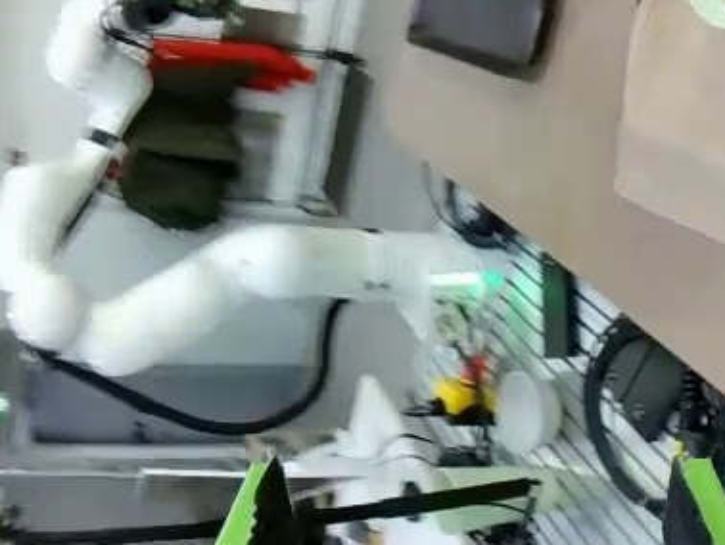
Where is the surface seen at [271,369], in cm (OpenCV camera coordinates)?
(-63.9, 66.5, 477.3)

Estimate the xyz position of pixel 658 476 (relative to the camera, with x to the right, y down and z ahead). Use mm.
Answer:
(322, 228, 695)

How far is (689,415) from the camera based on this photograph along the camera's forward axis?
24.19 inches

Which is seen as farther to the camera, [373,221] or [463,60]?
[373,221]

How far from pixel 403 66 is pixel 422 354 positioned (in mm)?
527

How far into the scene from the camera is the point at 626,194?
0.573 metres

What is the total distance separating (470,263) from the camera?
1.072 metres

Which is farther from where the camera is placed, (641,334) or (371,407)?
(371,407)

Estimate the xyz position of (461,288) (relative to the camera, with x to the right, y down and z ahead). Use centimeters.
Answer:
(15.2, 2.5, 106.4)

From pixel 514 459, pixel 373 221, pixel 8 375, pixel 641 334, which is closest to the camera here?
pixel 641 334

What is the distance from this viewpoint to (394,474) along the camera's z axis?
1228 mm

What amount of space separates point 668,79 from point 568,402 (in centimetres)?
48.8

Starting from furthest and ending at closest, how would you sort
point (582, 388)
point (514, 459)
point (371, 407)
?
point (371, 407)
point (514, 459)
point (582, 388)

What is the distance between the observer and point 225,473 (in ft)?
12.218

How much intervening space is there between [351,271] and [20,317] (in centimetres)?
48.7

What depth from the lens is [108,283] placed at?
4.305m

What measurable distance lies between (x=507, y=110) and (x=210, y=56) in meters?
3.550

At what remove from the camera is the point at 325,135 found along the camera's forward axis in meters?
4.445

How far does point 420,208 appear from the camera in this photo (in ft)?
10.127

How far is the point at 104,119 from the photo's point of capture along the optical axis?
1.025 meters

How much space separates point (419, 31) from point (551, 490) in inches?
27.44

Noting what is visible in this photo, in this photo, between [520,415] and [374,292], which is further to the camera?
[374,292]

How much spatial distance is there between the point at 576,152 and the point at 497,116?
0.175m
